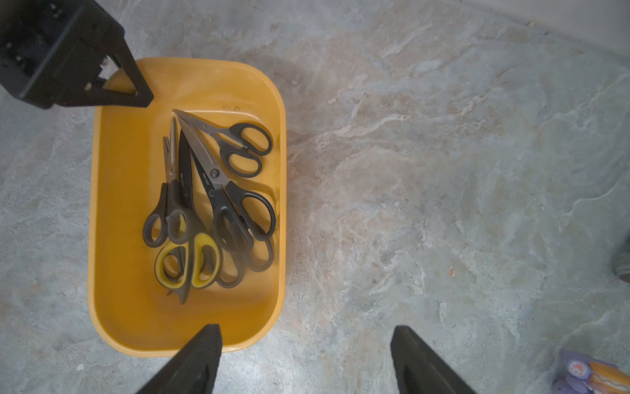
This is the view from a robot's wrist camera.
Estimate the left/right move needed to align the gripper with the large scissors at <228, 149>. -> Left by 9 centimeters
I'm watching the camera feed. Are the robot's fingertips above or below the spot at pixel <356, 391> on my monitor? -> Above
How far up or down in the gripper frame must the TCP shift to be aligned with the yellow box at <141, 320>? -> Down by 11 centimeters
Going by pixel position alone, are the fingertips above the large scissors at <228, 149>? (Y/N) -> N
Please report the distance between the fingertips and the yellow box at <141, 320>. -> About 22 centimeters
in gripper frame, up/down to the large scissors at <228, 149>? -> Up by 3 centimeters
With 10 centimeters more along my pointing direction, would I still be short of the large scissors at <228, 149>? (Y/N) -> Y
